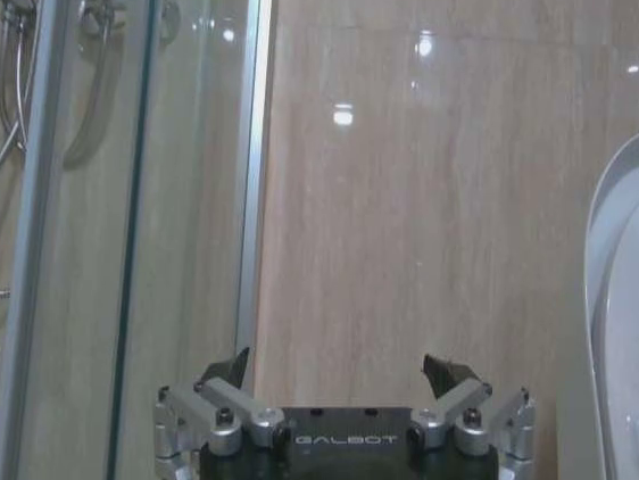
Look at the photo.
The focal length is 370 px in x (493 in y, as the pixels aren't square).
depth from camera for point (375, 237)
I'd estimate 27.0 in.

How far from the camera would you say point (528, 97) is?
27.4 in or so.

Point (630, 303) further away than point (591, 173)? Reply YES or NO.
NO

I need to know if point (337, 89) is closer than 60 in to the camera. Reply YES or NO.
YES

Is the separation between point (406, 38) and the camera under 60 in? Reply YES or NO.
YES

Give me the range from the camera to point (490, 349).
Looks like 25.7 in.

Work out how far point (528, 97) is from point (591, 173).
Somewhere around 6.2 in.

Now find how far point (375, 237) is from point (337, 89).
Roughly 8.9 in in a straight line.

